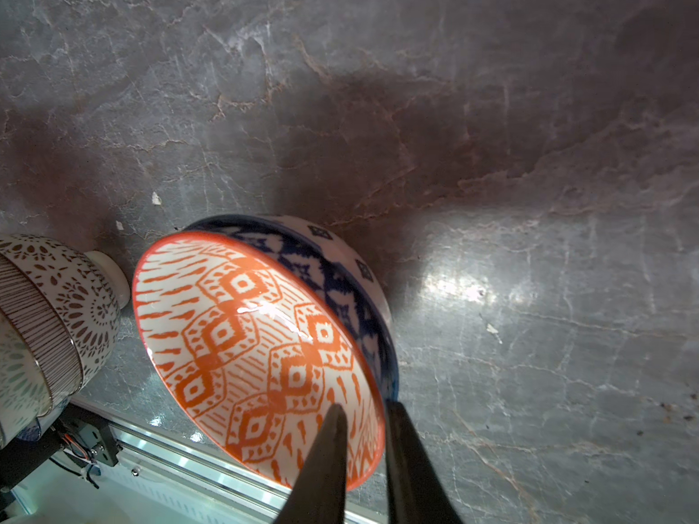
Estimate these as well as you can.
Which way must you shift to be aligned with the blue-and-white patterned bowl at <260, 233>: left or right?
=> Left.
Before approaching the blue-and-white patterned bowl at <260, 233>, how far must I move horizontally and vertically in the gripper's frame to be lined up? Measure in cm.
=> Left: 3.2 centimeters; up: 5.0 centimeters.
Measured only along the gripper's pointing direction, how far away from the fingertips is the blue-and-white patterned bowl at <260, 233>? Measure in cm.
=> 2.4 centimeters.
